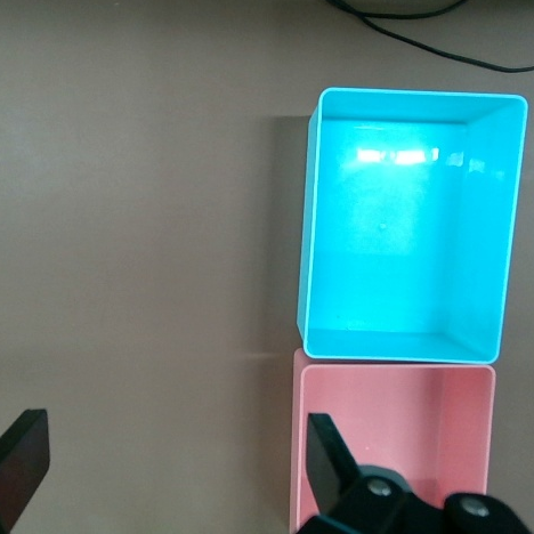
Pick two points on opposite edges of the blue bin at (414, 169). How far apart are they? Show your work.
Real span ≈ 32.6 cm
Edge pixels: (403, 359), (419, 92)
Span in the image = √((419 - 403)² + (359 - 92)²) = 267 px
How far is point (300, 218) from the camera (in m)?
0.621
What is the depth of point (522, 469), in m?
0.658
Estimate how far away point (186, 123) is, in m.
0.609
